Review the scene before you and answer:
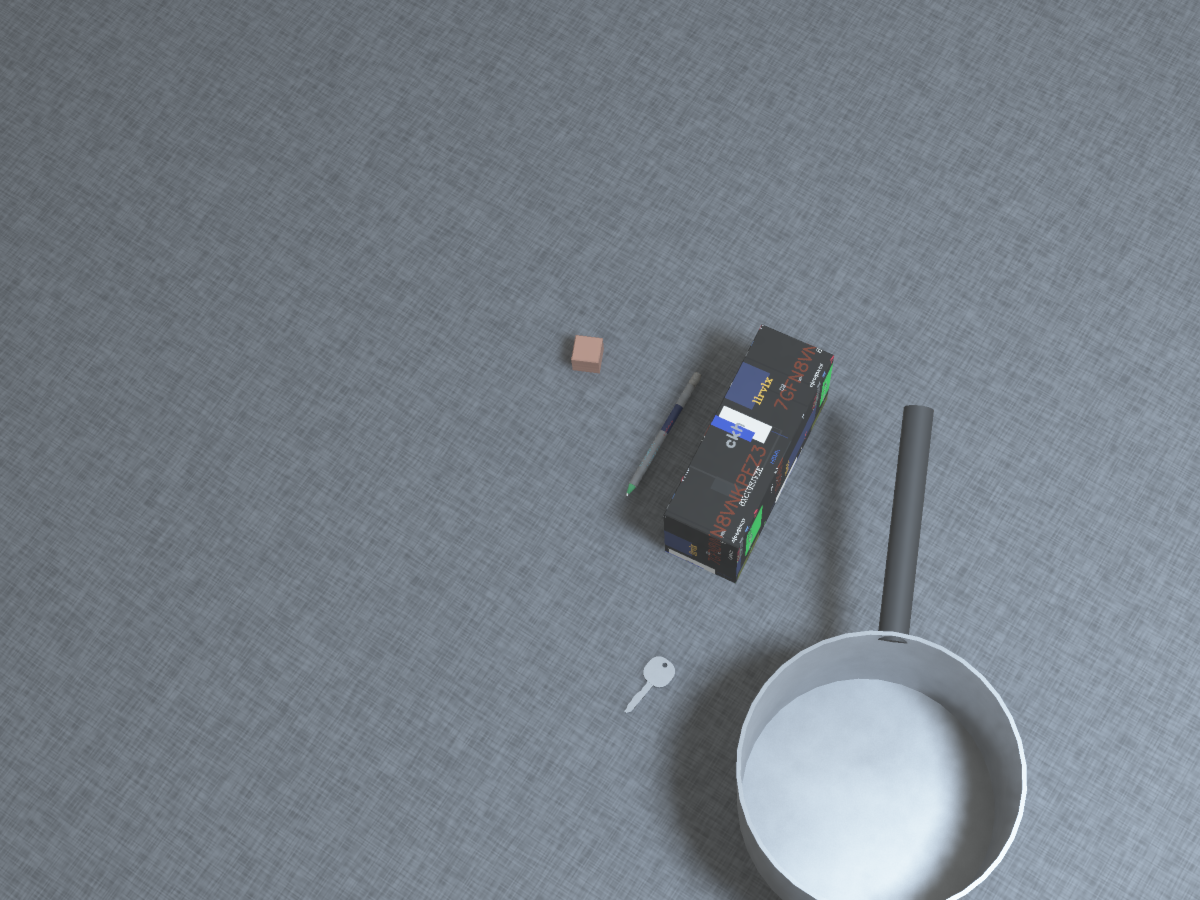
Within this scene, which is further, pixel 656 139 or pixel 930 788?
pixel 656 139

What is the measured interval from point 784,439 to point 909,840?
31.2 cm

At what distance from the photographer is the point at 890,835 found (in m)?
1.41

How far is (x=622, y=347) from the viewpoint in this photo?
1572mm

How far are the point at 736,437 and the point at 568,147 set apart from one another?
347mm

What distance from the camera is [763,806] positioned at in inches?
56.04

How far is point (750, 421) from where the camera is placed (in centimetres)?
144.7

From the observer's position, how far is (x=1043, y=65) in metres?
1.65

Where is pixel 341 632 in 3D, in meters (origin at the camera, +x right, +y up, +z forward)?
(-0.203, -0.143, 1.493)

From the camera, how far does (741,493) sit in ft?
4.68

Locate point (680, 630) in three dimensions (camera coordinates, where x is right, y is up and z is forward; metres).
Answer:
(0.063, -0.140, 1.481)

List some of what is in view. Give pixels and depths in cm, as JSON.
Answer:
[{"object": "box", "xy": [747, 453], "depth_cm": 143.8}, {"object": "pen", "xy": [663, 432], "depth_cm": 153.5}]

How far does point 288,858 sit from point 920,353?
64.1cm

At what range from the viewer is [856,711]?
56.95 inches

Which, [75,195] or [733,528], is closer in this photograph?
[733,528]

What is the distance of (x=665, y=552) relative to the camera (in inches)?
59.24

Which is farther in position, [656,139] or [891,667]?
[656,139]

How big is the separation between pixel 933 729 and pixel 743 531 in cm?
21.1
